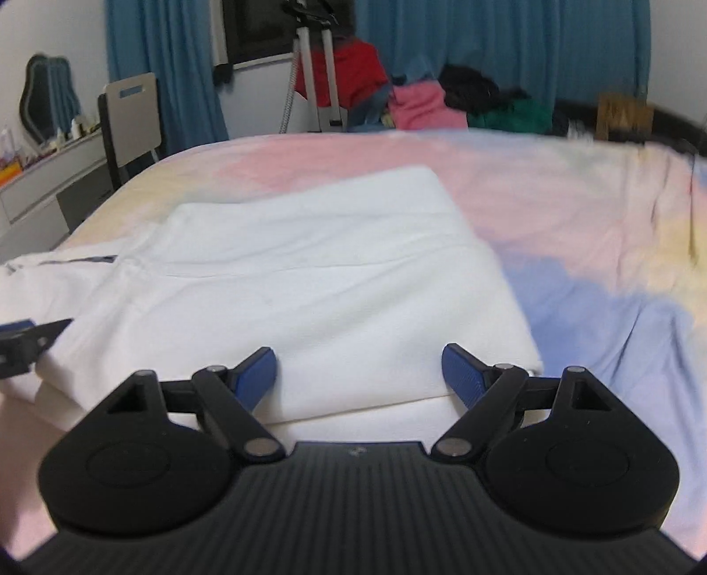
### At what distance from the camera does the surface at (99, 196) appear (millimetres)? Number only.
1414

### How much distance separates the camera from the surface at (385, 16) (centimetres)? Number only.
116.9

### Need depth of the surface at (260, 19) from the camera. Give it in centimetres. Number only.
132.4

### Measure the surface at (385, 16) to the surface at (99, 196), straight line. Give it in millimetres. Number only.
1798

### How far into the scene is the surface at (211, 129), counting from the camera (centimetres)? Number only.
156.5

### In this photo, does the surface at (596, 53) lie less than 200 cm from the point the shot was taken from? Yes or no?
Yes.

